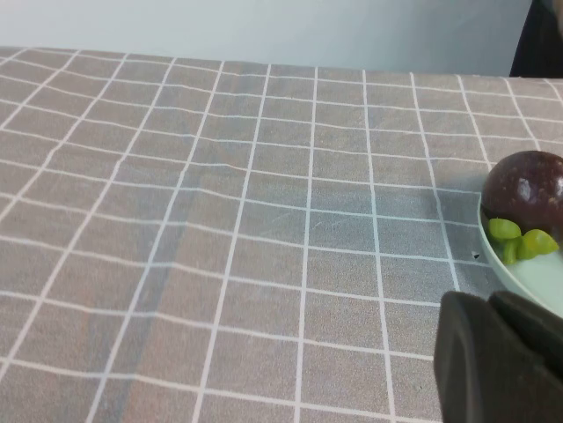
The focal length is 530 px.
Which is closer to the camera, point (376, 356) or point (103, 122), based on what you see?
point (376, 356)

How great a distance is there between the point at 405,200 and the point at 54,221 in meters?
0.272

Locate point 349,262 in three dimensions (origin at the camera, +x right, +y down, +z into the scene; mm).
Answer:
(51, 31, 375)

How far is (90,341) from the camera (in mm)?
325

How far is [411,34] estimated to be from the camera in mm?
741

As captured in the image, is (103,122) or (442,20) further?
(442,20)

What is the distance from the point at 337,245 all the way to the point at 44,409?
213 millimetres

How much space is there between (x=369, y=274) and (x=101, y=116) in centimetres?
31.3

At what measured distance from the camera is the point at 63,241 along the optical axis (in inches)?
15.34

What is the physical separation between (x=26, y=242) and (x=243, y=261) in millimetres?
159

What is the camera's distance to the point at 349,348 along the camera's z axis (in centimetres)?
32.2

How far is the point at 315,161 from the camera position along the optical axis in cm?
46.5

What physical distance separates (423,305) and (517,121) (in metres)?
0.253

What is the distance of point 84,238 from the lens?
0.392 meters

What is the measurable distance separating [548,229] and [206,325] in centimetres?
24.5

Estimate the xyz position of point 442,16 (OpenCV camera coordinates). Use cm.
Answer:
(22.3, -27.4, 72.5)

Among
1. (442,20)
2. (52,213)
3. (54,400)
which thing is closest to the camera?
(54,400)

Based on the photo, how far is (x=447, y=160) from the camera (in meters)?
0.464

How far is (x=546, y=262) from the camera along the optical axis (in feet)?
1.247

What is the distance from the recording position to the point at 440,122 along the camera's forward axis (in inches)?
20.11

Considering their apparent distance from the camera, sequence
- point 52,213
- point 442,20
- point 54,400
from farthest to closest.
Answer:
1. point 442,20
2. point 52,213
3. point 54,400

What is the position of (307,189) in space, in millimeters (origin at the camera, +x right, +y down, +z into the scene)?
(24, -24, 437)

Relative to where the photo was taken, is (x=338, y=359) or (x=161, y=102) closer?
(x=338, y=359)
